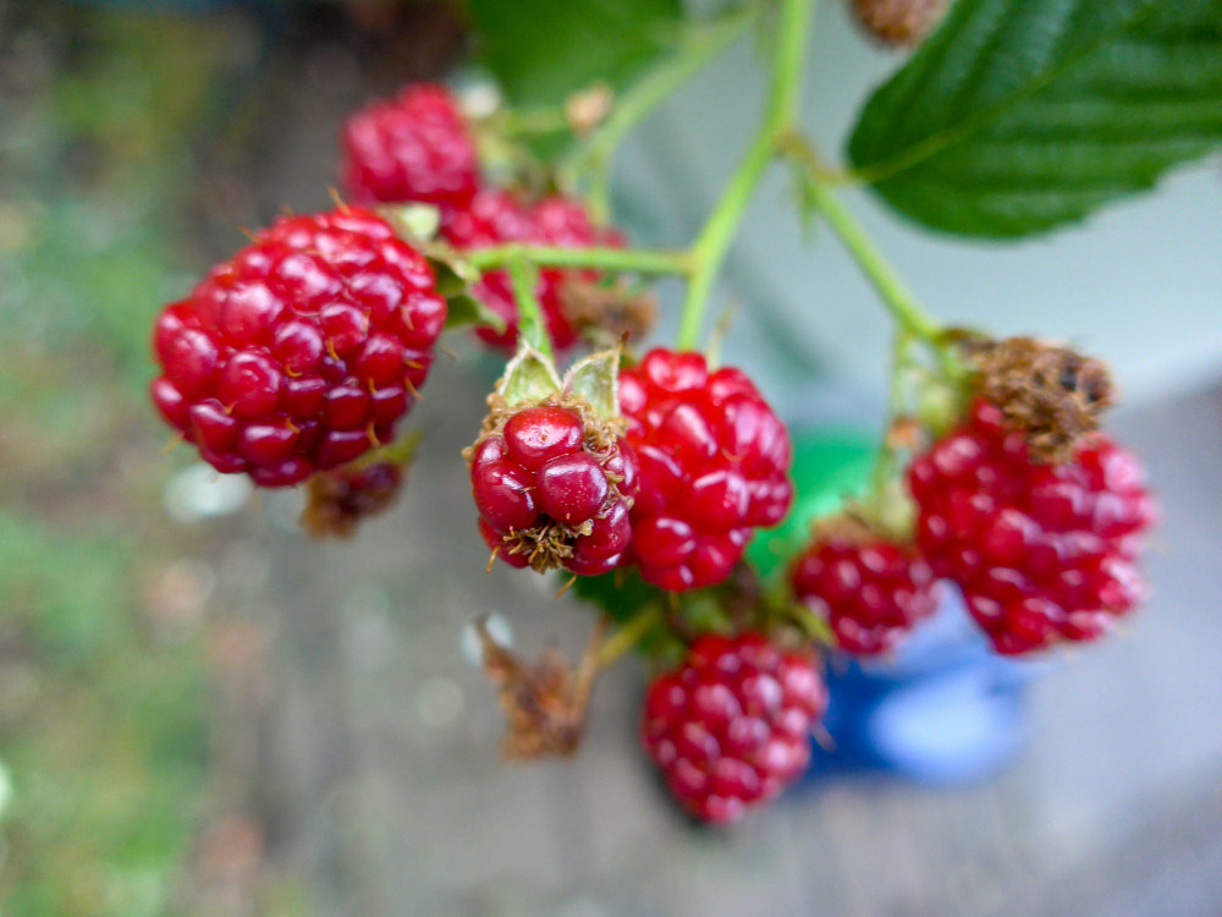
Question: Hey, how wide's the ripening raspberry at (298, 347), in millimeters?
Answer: 20 mm

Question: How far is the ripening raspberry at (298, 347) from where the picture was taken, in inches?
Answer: 3.0 in

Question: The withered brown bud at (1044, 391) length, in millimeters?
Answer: 11 mm

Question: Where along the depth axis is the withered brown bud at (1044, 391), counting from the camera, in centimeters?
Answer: 8.7 cm

